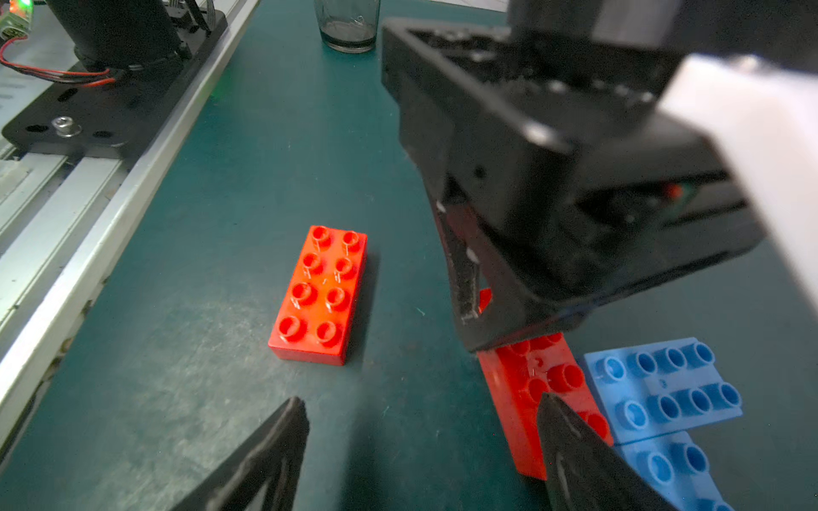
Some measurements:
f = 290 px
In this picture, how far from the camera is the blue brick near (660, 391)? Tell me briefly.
Somewhere near 129 millimeters.
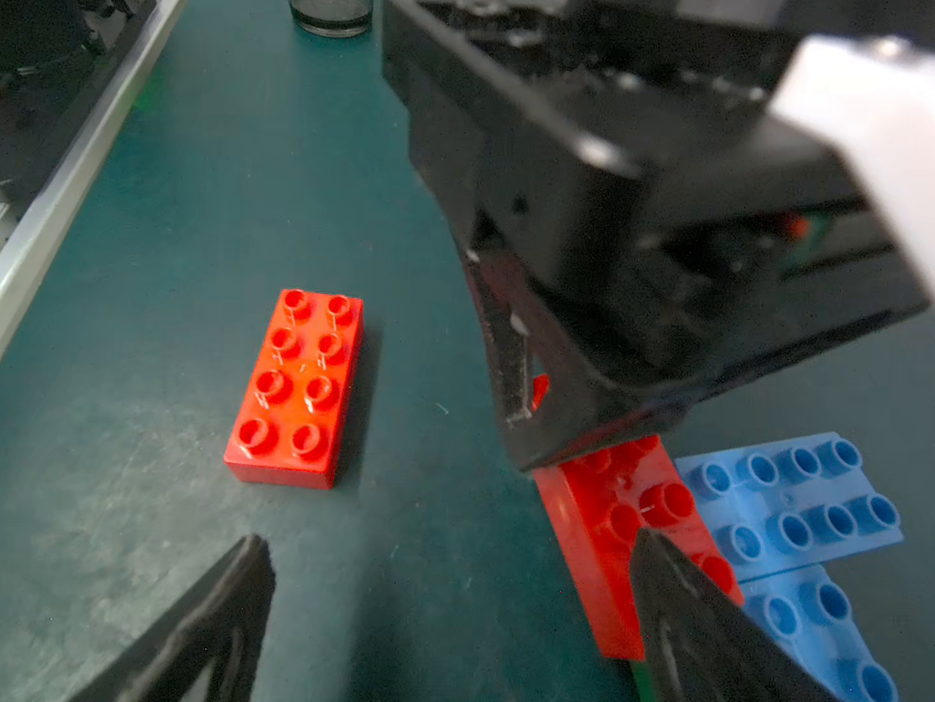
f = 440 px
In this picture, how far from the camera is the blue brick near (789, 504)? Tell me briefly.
Somewhere near 140 millimeters.
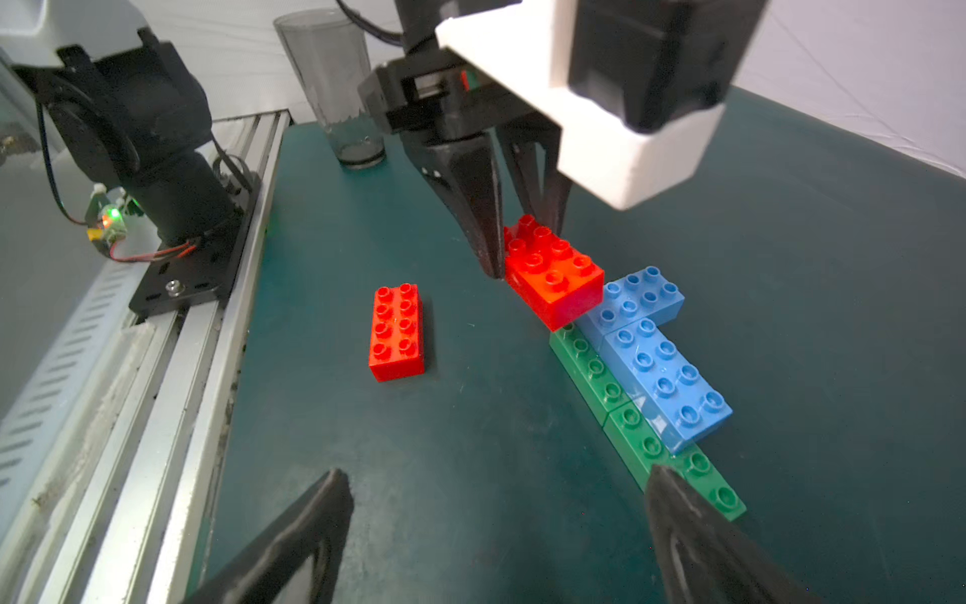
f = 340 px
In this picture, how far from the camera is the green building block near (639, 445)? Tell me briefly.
Somewhere near 188 millimeters.
